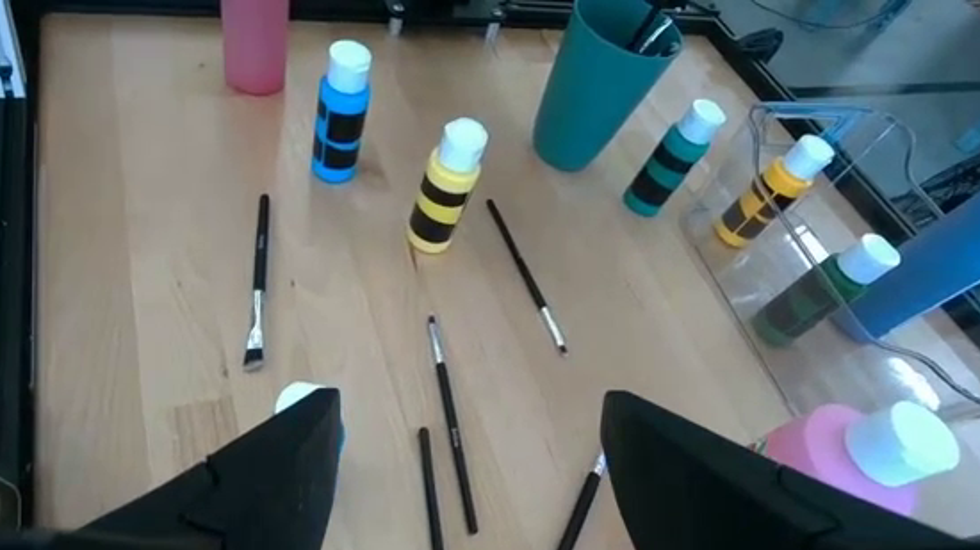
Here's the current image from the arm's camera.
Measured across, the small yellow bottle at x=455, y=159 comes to 0.029 meters.
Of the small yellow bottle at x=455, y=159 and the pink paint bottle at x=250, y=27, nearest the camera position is the small yellow bottle.
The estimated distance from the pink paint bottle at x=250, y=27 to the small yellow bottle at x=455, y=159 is 0.202 meters.
